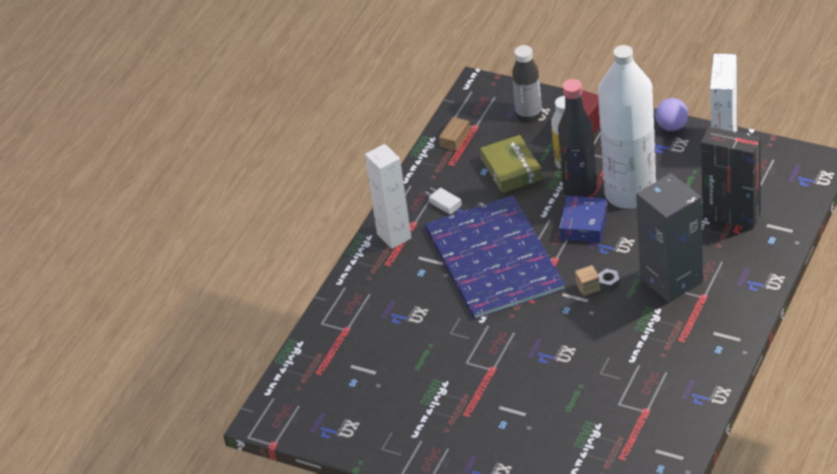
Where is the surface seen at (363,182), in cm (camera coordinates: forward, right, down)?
(524.2, -12.3, -12.3)

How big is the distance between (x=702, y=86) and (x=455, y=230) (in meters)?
1.54

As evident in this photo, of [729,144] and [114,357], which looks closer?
[729,144]

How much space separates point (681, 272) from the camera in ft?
12.42

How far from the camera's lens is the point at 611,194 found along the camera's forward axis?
397.9 cm

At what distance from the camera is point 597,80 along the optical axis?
541.0 cm

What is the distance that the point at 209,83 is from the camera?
554.3 centimetres

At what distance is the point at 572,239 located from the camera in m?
3.94

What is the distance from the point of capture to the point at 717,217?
393.3 centimetres

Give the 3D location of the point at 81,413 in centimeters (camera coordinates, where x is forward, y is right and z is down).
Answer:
(482.6, -69.5, 36.3)

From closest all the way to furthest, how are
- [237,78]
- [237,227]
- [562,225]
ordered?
[562,225] → [237,227] → [237,78]

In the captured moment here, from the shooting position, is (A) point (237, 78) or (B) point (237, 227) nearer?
(B) point (237, 227)

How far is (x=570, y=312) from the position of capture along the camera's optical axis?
3822 millimetres

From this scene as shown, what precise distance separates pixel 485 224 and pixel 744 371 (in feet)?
1.78

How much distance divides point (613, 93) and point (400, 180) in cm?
38.1

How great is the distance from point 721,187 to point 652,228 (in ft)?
0.67

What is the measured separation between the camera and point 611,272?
385.4cm
